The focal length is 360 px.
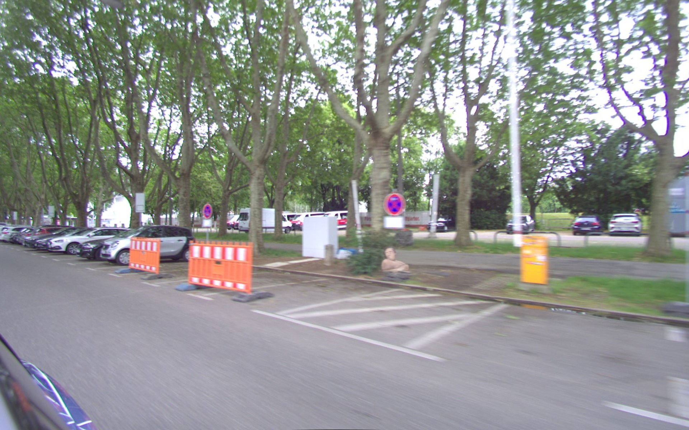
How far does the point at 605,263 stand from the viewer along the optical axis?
1179cm

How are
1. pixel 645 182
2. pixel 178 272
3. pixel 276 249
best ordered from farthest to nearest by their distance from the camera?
pixel 645 182 → pixel 276 249 → pixel 178 272

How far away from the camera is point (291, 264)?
1373 centimetres

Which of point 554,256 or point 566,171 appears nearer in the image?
point 554,256

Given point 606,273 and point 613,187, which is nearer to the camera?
point 606,273

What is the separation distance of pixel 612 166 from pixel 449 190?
1336 centimetres

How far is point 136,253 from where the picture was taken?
11.3m

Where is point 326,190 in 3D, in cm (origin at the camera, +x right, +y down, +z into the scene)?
(-185, -325, 5221)

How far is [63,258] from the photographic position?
53.9 feet

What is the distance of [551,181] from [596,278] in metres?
30.4

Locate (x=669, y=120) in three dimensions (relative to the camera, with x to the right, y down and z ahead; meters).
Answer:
(11.49, -3.15, 12.46)

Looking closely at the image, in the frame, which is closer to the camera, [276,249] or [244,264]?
[244,264]

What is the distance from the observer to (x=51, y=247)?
18.5 m

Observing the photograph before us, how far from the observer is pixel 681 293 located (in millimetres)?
7379

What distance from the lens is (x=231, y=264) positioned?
738 cm

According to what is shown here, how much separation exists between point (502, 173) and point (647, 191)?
36.0ft

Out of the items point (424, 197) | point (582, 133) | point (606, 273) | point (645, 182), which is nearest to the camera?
point (606, 273)

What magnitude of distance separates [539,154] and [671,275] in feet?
77.2

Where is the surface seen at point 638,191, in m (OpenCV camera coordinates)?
(23.02, -1.69, 27.49)

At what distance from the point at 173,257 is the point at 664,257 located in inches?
713

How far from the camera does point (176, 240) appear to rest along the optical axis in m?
15.0

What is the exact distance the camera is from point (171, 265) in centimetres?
1390

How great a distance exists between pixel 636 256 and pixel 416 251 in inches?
319
